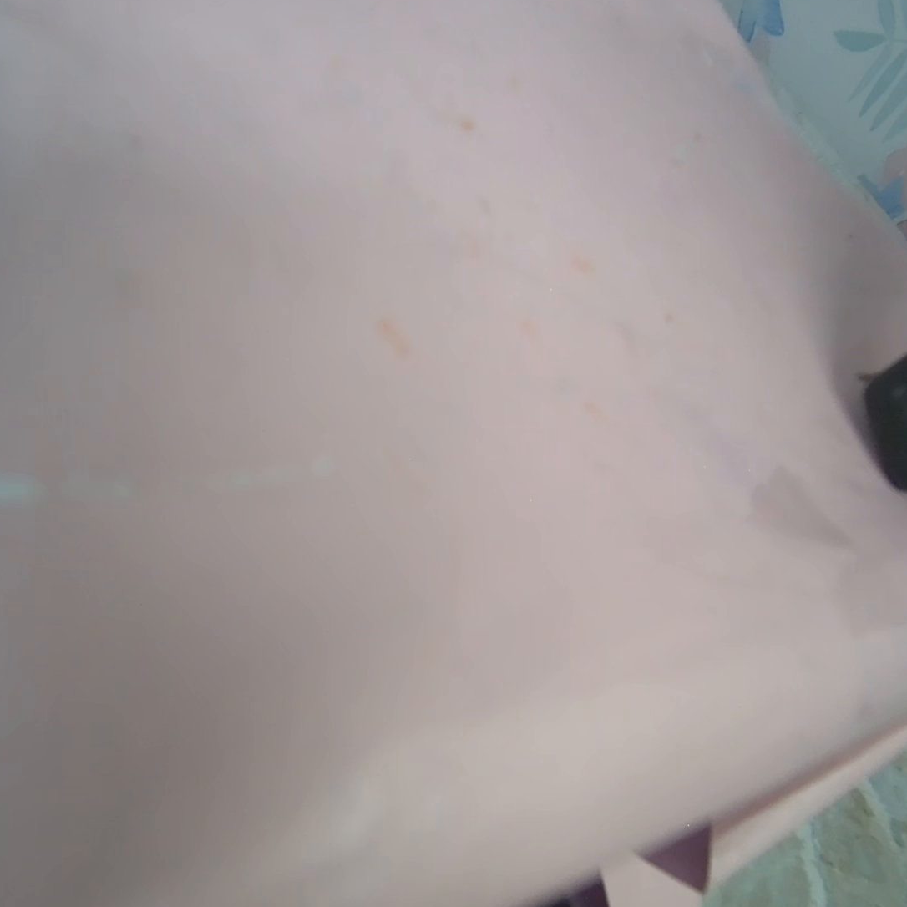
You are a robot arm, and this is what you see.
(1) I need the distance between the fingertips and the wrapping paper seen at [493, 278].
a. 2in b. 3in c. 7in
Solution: b. 3in
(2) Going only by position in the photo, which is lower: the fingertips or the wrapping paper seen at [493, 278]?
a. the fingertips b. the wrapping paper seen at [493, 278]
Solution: a. the fingertips
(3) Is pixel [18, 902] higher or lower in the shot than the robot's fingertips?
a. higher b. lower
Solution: b. lower
